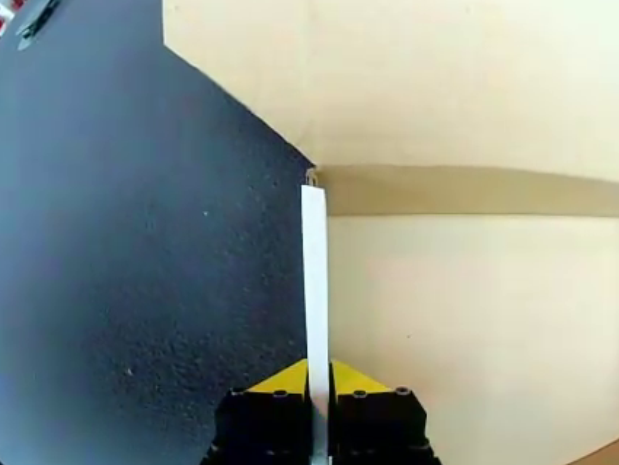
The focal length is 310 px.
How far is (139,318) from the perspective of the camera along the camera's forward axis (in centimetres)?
12.0

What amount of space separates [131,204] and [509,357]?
0.587ft

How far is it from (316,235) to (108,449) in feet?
0.56

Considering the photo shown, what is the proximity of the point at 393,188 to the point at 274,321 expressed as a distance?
66 millimetres

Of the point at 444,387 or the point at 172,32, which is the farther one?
the point at 444,387

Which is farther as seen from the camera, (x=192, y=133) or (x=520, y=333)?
(x=192, y=133)

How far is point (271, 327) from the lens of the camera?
11.2 cm

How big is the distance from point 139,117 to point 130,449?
17.5 centimetres

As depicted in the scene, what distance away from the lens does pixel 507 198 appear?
0.10 m

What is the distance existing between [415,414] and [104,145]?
0.596 feet

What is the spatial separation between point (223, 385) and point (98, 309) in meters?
0.07

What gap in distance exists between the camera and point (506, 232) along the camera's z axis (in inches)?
4.09

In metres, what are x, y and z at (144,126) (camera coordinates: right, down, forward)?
(-0.083, -0.054, 0.133)

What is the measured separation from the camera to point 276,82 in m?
0.07

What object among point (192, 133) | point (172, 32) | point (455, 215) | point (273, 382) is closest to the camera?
point (172, 32)

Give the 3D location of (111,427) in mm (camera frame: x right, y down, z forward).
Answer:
(-109, 102, 115)

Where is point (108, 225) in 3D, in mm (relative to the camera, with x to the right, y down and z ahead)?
(-99, -5, 128)

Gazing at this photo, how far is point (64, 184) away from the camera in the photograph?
137 mm

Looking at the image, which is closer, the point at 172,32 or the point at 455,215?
the point at 172,32

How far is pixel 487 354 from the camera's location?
0.326ft

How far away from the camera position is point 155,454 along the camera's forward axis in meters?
0.11

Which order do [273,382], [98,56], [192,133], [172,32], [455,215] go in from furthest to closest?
[98,56] → [192,133] → [455,215] → [273,382] → [172,32]

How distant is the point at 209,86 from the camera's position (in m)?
0.13
